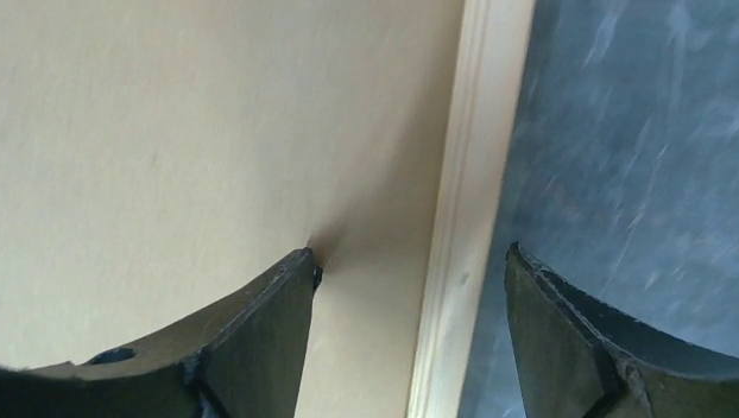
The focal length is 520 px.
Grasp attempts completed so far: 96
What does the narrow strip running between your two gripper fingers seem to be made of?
It seems to be made of wood.
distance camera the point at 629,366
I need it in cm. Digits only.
6.3
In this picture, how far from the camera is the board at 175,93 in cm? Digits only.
15.3
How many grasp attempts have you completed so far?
I have completed 96 grasp attempts so far.
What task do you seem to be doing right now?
I seem to be lining up my open gripper around the narrow strip, perhaps to grasp it, though the photo alone doesn't make the task certain.
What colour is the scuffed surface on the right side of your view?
It is a dark blue-grey.
